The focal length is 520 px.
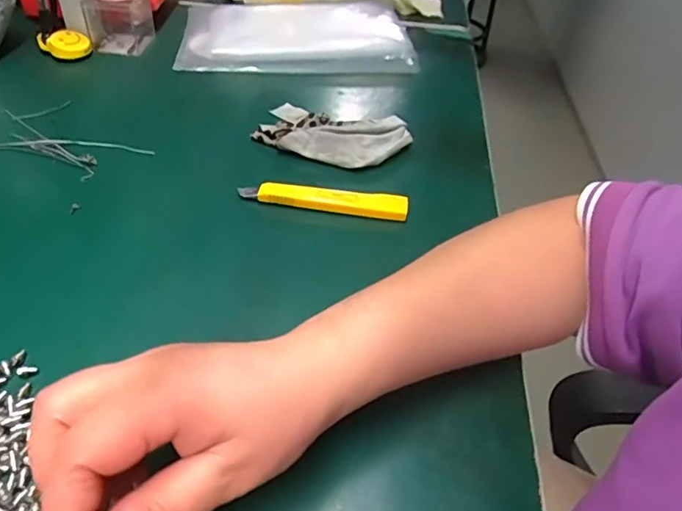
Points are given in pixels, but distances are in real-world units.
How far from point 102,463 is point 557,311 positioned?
0.774 ft

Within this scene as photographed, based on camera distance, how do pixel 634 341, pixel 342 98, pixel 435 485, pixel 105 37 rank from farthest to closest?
pixel 105 37 > pixel 342 98 > pixel 634 341 > pixel 435 485

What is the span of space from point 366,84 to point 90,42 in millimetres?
311

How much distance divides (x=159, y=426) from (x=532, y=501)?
0.184 m

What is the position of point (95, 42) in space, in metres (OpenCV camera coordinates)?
(-0.279, -0.241, 0.571)

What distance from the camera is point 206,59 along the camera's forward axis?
0.566 metres

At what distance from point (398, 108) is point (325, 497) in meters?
0.393

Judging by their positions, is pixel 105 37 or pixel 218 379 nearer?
pixel 218 379

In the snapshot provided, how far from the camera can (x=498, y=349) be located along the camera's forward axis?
291 millimetres

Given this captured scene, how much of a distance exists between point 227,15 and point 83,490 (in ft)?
1.980

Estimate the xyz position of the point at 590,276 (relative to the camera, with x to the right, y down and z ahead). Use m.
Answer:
(0.136, 0.011, 0.297)

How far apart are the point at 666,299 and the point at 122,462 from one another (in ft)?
0.829

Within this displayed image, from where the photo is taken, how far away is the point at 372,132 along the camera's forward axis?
454 millimetres

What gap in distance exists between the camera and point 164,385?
0.616 feet

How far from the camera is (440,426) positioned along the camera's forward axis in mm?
281

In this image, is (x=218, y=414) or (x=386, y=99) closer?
(x=218, y=414)

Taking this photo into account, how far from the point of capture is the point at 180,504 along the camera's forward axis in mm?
187

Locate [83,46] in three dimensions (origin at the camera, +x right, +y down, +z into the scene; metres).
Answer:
(-0.286, -0.232, 0.557)

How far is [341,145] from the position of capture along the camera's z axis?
0.439 meters

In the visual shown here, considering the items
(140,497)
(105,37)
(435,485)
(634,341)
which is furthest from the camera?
(105,37)

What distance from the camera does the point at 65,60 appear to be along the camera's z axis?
1.812ft

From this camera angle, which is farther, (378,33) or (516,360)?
(378,33)

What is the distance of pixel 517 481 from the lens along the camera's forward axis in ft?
0.867
